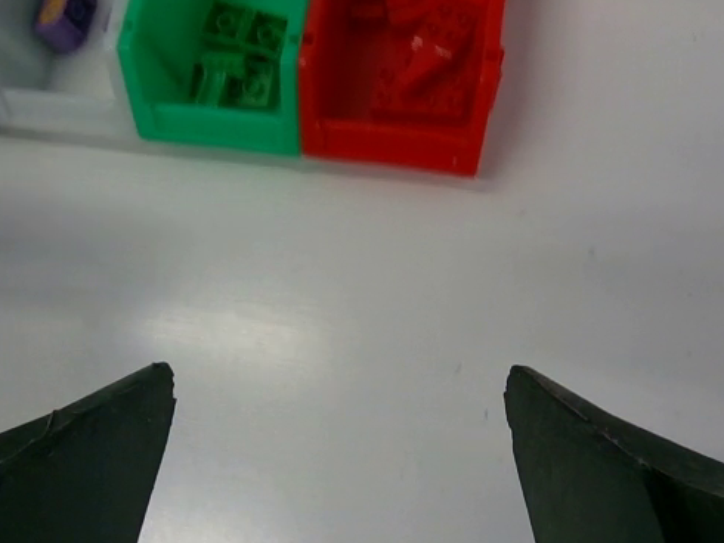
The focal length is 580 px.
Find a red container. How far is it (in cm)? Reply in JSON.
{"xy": [402, 50], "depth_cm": 42.1}
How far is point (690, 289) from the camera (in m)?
0.379
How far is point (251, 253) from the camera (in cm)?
42.3
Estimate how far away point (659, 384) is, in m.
0.372
